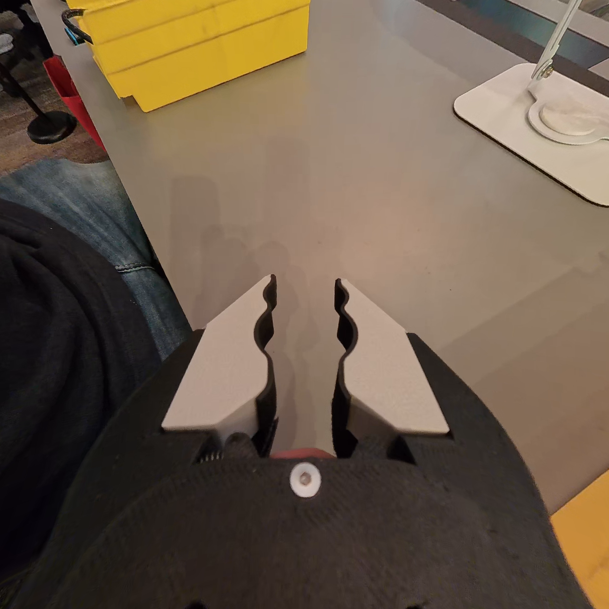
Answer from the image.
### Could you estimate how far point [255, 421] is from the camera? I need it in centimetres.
7.1 cm

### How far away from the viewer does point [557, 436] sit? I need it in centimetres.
18.9 cm

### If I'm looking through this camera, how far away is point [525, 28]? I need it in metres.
0.405 m

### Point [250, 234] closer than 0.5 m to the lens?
Yes

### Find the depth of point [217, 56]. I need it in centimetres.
34.3 cm

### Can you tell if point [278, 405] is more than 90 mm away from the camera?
Yes

